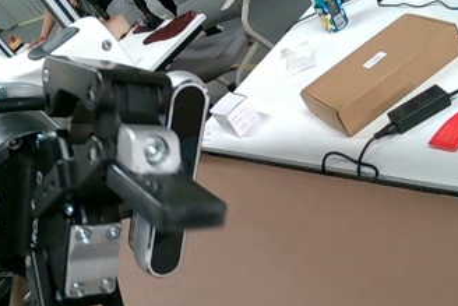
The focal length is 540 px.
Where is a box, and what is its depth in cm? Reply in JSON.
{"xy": [414, 46], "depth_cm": 107.0}
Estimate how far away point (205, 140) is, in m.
1.375
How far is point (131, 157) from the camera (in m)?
0.174
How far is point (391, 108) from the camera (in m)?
1.073
